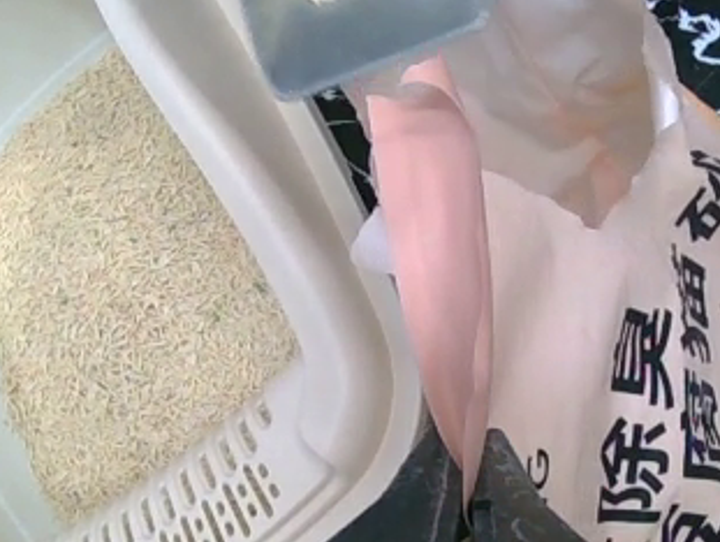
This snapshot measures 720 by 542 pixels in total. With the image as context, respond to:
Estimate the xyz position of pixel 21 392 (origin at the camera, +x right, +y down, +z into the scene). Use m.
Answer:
(-0.193, 0.071, 0.543)

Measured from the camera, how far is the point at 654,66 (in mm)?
205

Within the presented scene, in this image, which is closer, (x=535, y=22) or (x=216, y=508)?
(x=535, y=22)

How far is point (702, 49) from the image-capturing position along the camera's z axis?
0.404m

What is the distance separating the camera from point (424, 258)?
13.0 centimetres

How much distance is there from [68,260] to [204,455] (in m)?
0.203

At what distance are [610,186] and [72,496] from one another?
15.97 inches

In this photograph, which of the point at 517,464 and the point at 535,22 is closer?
the point at 517,464

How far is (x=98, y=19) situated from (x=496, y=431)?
0.479 metres

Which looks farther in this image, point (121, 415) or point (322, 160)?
point (121, 415)

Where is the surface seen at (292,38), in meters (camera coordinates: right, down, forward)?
(-0.015, -0.053, 0.215)

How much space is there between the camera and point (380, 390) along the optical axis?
1.147 feet

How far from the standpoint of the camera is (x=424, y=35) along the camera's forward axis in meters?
0.194

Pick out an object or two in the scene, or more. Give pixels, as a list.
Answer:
- pink bag (658, 441)

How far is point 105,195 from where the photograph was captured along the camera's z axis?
1.766 ft

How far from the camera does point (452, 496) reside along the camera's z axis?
0.353 feet

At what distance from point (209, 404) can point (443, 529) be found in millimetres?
396

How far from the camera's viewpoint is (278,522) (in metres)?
0.356
